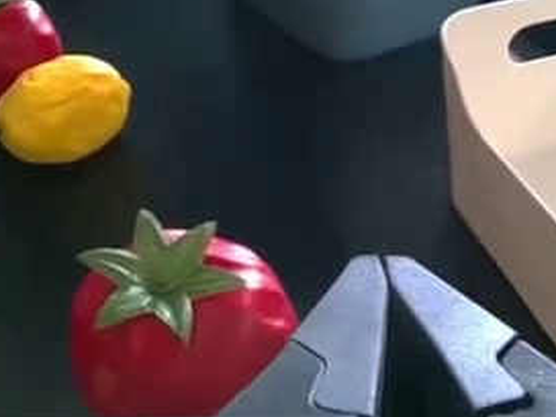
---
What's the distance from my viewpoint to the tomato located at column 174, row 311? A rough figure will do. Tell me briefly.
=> Roughly 190 mm.
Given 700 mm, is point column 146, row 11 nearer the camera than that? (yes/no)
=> yes
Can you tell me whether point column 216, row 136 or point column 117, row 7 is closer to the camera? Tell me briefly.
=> Point column 216, row 136.
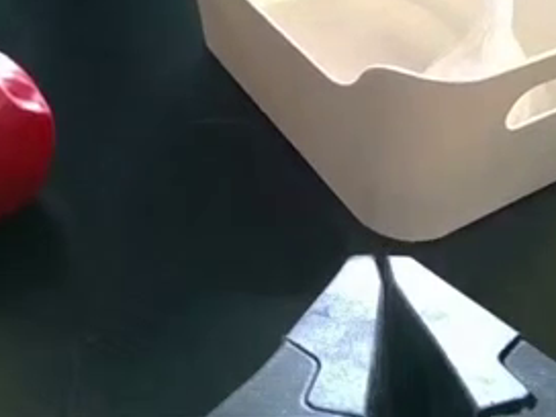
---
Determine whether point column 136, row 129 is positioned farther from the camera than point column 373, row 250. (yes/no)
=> yes
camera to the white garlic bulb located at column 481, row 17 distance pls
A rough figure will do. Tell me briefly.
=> Estimated at 252 mm.
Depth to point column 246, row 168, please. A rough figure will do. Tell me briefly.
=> Looks like 283 mm.
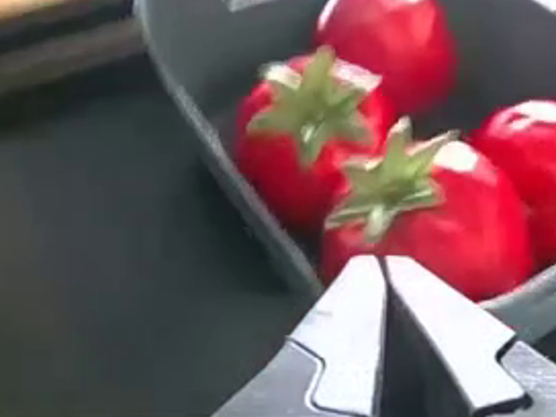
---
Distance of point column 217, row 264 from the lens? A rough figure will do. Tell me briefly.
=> About 275 mm from the camera.
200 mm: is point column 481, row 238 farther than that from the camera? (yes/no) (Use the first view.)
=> yes
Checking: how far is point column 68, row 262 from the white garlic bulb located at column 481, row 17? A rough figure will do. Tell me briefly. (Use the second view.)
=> Roughly 181 mm in a straight line.
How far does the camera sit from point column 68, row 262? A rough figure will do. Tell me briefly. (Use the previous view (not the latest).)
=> Its depth is about 248 mm.
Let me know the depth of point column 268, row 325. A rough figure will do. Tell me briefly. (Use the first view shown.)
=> Roughly 197 mm.
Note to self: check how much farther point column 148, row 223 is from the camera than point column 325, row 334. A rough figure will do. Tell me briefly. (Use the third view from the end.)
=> 130 mm more distance.
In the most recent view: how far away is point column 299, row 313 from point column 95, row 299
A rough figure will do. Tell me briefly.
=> The distance is about 79 mm.
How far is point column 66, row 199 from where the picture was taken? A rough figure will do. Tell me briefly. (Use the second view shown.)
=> About 269 mm.
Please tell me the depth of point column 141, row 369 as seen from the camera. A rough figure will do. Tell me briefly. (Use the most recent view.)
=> Point column 141, row 369 sits about 247 mm away.
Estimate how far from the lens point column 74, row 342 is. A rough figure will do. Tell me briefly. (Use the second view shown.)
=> It's roughly 225 mm from the lens.
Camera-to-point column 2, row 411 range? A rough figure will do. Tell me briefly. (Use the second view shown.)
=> 209 mm.
